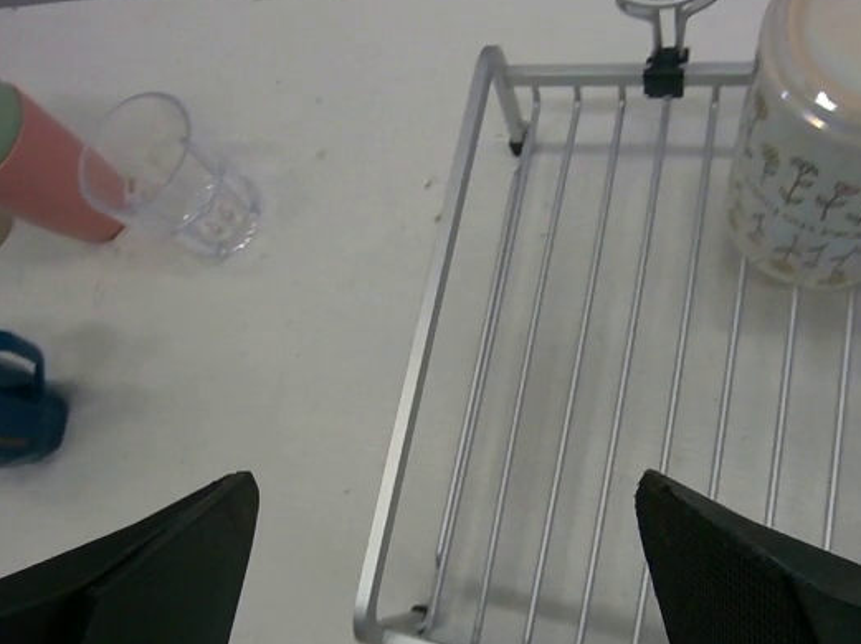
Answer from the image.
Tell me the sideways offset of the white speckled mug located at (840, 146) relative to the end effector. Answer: Right by 12.4 cm.
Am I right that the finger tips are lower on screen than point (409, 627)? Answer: No.
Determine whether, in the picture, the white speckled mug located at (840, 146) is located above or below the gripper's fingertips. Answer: Above.
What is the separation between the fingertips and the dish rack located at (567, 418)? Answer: 22.1 cm.
